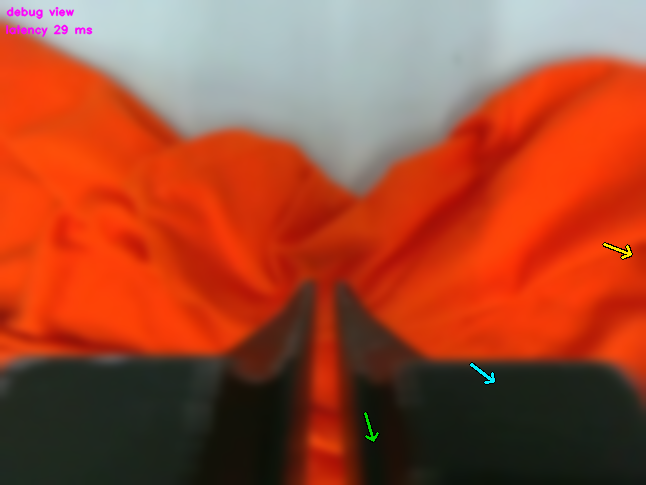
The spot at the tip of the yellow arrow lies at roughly 6.8 inches from the camera.
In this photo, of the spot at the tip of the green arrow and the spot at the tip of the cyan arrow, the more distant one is the spot at the tip of the green arrow.
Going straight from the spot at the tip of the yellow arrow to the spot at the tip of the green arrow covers 6.9 inches.
